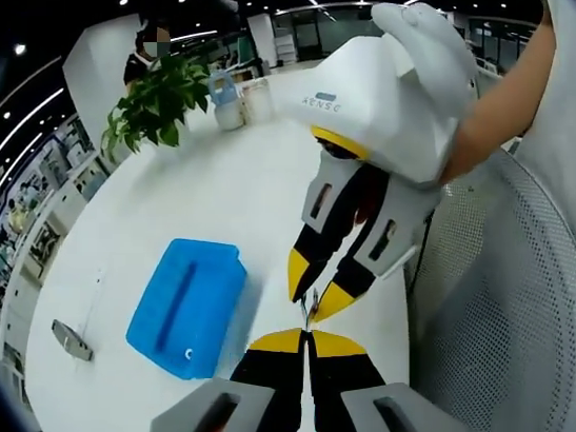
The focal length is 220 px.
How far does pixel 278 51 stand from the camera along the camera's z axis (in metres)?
4.417

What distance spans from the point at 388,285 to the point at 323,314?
12.6 centimetres

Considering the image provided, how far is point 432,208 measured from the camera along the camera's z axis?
102 millimetres

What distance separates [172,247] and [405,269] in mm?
321

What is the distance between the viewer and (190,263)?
1.032 feet

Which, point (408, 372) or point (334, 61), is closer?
point (334, 61)

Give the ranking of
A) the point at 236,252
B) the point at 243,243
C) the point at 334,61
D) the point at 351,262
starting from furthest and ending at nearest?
the point at 243,243
the point at 236,252
the point at 351,262
the point at 334,61

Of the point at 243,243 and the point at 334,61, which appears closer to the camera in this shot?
the point at 334,61

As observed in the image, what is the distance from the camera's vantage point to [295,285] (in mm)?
166

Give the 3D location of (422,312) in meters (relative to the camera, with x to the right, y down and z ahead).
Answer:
(0.151, 0.111, 0.200)

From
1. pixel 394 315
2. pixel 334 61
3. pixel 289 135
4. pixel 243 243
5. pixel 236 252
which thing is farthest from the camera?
pixel 289 135

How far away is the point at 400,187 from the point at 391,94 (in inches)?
2.54

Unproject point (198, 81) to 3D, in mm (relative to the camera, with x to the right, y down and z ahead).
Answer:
(-269, -388, 520)

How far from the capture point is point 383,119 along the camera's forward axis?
0.062m

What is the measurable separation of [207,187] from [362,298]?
392 millimetres

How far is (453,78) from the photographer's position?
1.75 inches

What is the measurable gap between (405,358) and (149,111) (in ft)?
2.395

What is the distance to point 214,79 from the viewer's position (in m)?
0.564

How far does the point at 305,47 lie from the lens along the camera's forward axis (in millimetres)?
4395

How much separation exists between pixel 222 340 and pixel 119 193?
2.311 ft

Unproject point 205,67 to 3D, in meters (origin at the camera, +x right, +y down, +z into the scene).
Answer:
(-0.276, -0.475, 0.563)

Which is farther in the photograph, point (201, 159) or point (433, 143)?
point (201, 159)

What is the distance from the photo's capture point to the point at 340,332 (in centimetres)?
21.2
